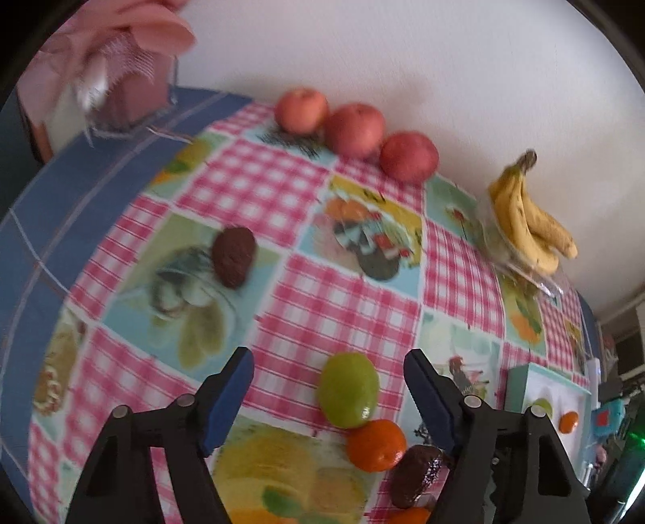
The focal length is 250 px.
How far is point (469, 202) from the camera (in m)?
0.324
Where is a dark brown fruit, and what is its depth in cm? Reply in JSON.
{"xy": [234, 255], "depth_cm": 15.3}
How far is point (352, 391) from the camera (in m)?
0.129
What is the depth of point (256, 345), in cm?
15.8
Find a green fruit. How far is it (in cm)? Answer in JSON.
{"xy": [348, 389], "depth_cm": 13.0}
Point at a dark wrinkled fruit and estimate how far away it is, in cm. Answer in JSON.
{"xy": [417, 476], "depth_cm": 11.9}
